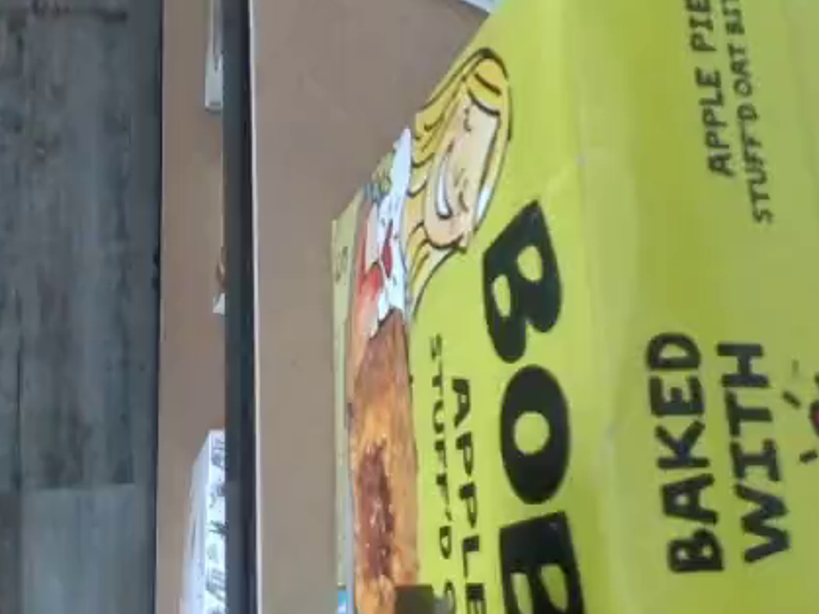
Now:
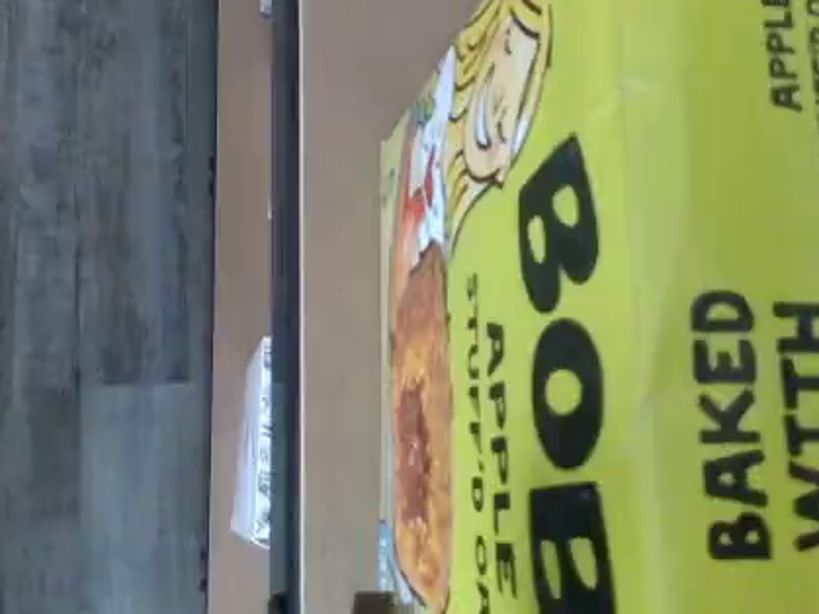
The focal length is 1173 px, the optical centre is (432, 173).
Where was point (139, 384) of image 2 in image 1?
[82, 486]
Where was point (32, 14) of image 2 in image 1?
out of view
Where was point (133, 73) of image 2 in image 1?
[77, 170]
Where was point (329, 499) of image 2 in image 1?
[285, 571]
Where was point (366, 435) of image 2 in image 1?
[321, 506]
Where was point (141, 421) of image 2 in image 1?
[85, 523]
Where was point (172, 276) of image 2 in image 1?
[117, 373]
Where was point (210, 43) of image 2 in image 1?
[154, 140]
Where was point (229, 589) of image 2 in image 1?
out of view
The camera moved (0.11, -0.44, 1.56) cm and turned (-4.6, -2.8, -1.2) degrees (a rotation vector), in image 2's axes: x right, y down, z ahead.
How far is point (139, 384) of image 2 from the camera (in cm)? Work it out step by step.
Same point in image 1: (82, 486)
Lens distortion: small
With the camera's turn undone = (82, 486) rotated by (4.6, 2.8, 1.2) degrees = (144, 377)
Shift in y = 377 − 384 = -7 px, too small to triangulate
Estimated depth ≈ 96.6 cm
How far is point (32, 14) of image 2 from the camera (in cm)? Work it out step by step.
Same point in image 1: out of view, so can't triangulate
Estimated depth ≈ 103.2 cm
